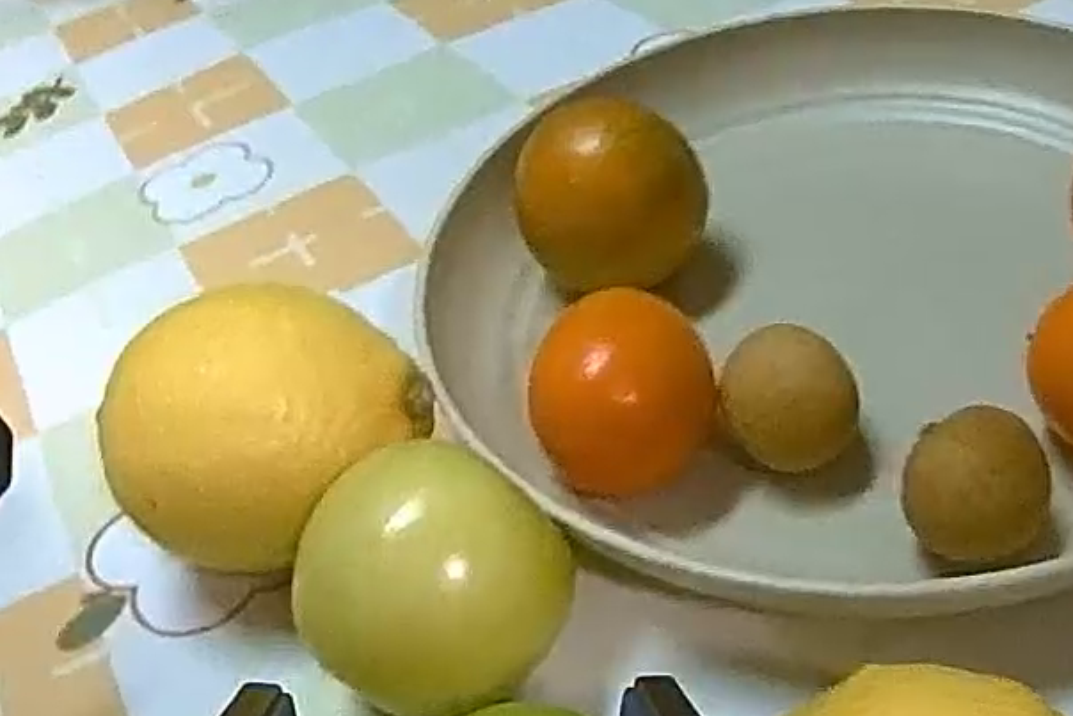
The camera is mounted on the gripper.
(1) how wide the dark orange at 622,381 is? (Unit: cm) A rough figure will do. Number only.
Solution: 3
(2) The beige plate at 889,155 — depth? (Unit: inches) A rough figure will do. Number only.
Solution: 12
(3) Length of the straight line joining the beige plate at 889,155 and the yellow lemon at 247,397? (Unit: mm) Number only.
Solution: 173
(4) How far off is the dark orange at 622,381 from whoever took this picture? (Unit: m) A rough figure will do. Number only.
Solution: 0.24
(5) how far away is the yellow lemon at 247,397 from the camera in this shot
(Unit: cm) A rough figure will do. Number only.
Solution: 24
